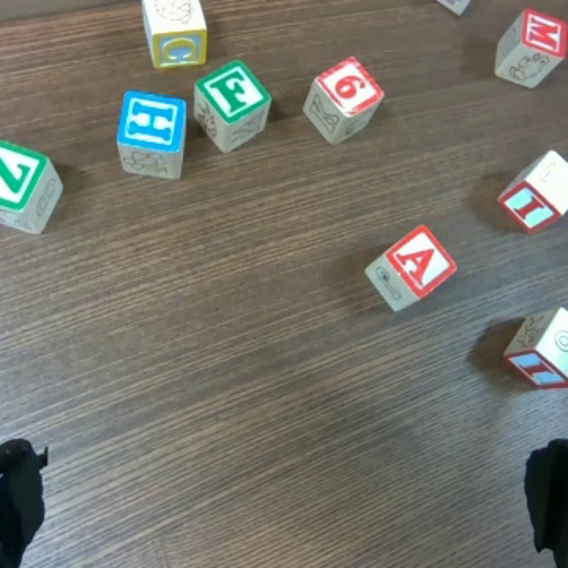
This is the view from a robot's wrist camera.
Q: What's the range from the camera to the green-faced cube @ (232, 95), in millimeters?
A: 258 mm.
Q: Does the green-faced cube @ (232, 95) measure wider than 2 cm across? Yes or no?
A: Yes.
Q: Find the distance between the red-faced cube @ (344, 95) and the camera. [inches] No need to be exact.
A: 11 in.
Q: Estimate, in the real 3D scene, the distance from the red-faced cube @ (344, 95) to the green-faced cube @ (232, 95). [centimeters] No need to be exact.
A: 6 cm.
